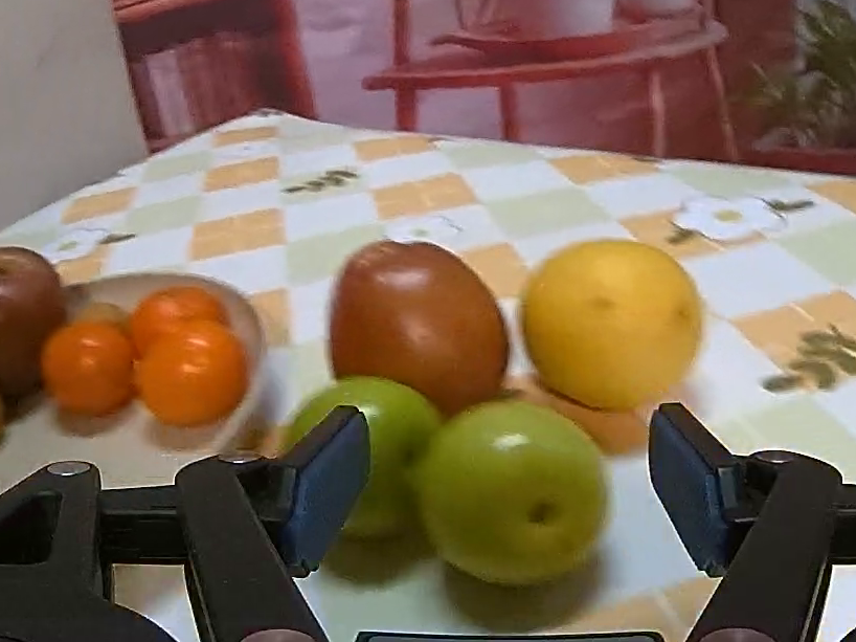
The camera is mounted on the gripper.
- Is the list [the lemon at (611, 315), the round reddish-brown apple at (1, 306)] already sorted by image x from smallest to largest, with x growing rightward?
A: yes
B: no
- B
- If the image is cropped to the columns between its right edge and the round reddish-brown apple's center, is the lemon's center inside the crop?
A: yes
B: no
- A
